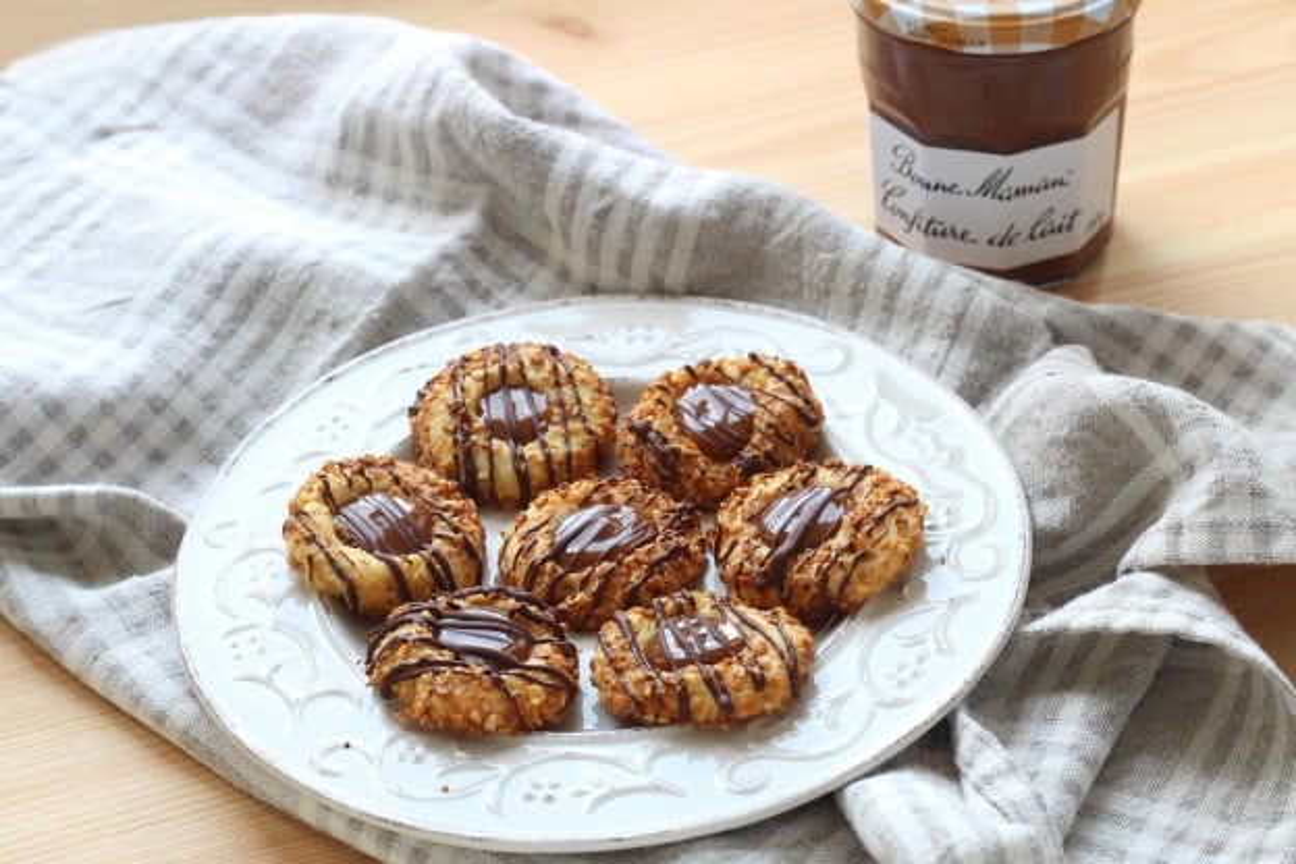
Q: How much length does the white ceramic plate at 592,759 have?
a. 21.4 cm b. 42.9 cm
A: a. 21.4 cm
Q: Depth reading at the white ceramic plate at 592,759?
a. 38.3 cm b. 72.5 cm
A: b. 72.5 cm
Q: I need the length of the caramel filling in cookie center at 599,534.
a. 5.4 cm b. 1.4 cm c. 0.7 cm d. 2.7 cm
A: d. 2.7 cm
